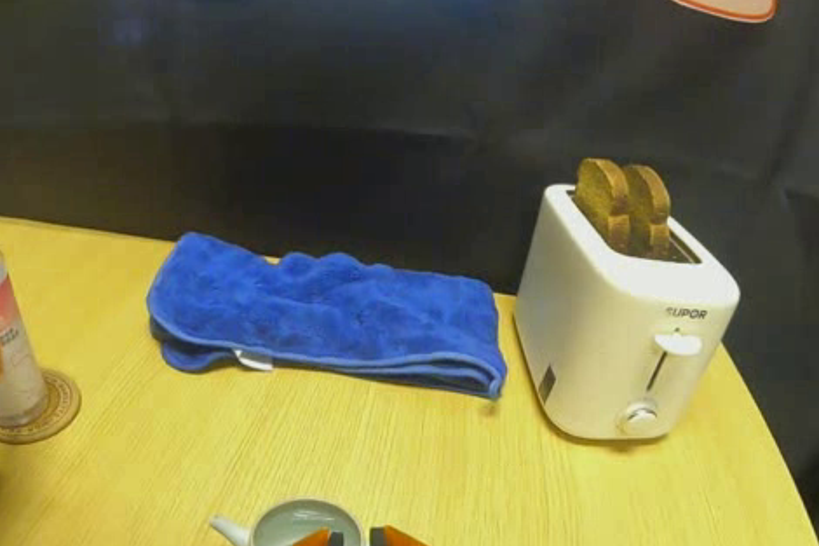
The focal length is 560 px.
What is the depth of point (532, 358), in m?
0.490
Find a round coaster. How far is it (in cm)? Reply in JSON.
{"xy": [65, 398], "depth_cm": 41.9}
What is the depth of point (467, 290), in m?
0.574
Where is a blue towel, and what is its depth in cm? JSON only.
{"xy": [344, 314], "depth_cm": 51.1}
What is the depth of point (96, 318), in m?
0.531
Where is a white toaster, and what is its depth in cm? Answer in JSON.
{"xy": [622, 314], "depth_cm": 35.0}
